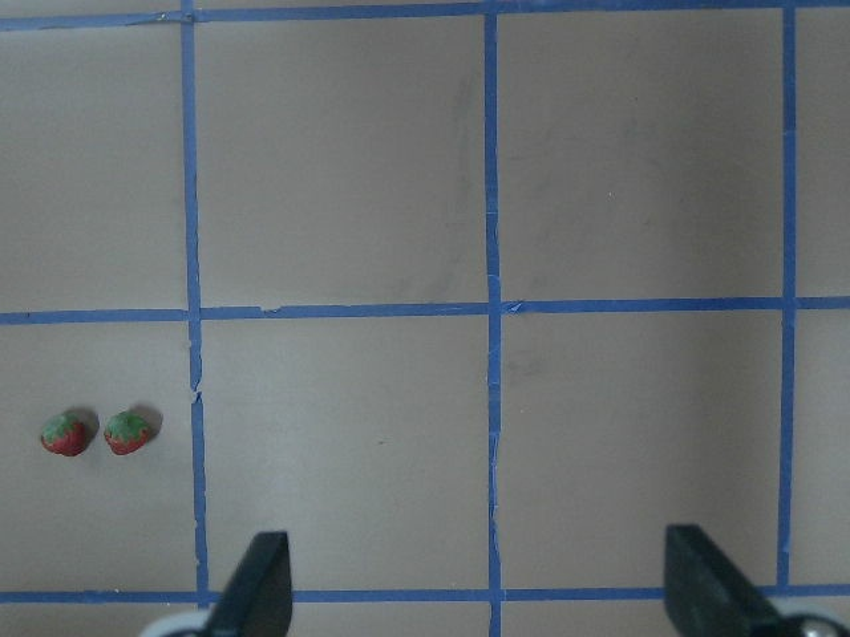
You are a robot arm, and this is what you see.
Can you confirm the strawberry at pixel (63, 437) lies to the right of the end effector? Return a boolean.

false

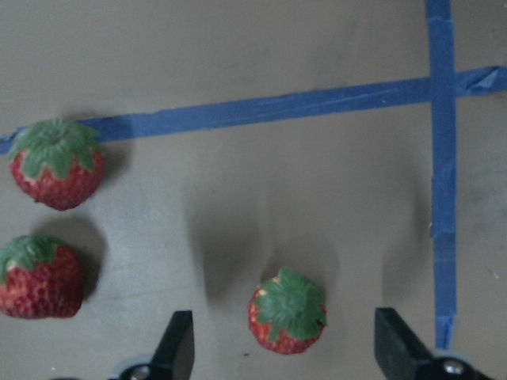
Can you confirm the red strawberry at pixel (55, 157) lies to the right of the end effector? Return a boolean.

false

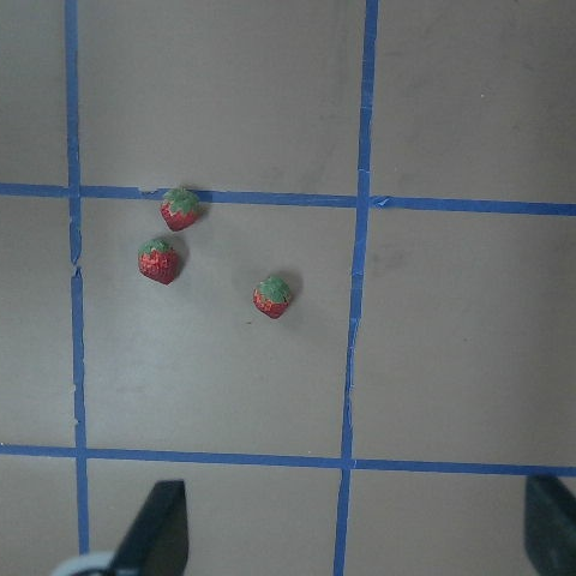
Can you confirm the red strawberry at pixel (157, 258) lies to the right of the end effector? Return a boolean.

false

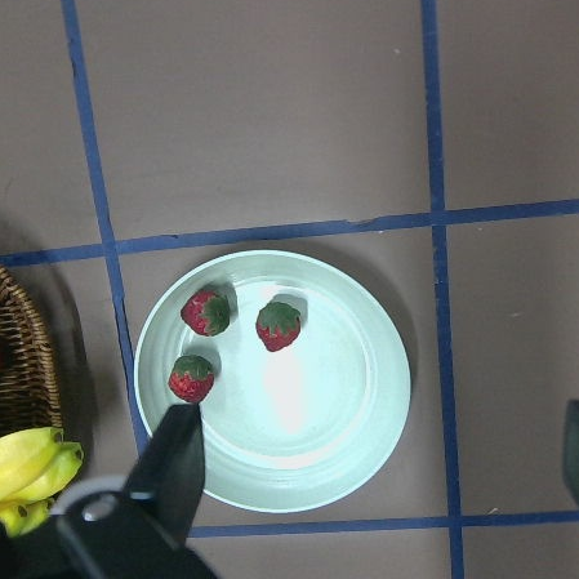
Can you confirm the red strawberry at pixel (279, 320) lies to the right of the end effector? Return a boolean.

false

